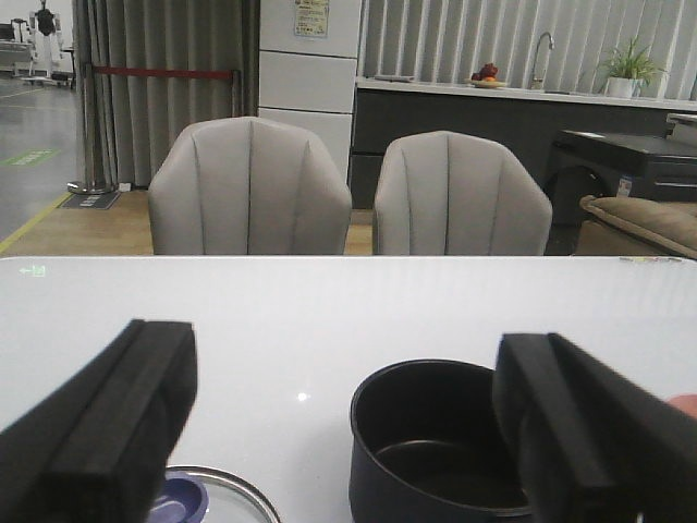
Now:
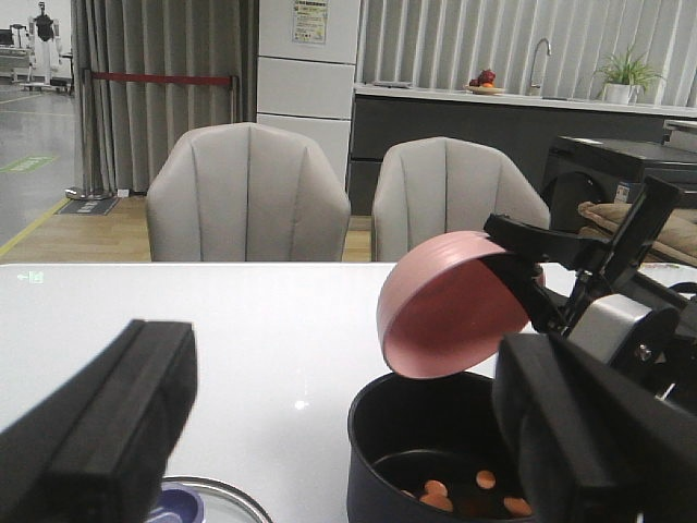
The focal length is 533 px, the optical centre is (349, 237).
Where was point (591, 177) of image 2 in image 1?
[594, 170]
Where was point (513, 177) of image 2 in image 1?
[515, 170]
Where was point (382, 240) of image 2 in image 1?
[384, 233]
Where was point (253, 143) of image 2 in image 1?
[254, 137]
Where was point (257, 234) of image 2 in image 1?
[259, 228]
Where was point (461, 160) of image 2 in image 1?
[463, 154]
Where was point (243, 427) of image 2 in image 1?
[245, 418]
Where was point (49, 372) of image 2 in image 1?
[53, 363]
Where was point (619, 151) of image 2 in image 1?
[621, 145]
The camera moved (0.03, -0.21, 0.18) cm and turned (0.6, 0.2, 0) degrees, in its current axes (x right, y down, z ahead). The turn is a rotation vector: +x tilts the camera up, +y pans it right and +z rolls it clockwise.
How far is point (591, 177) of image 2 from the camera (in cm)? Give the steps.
Same point in image 1: (594, 170)
Lens distortion: small
With the camera's turn undone = (594, 170) rotated by (-0.6, -0.2, 0) degrees = (591, 176)
Disparity in y = 176 - 177 = -1 px, too small to triangulate
Depth by eye ≈ 209.0 cm
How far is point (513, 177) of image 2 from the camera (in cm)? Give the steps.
Same point in image 1: (515, 170)
Lens distortion: small
With the camera's turn undone = (515, 170) rotated by (-0.6, -0.2, 0) degrees = (513, 176)
Disparity in y = 176 - 177 = -1 px, too small to triangulate
Depth by eye ≈ 139.9 cm
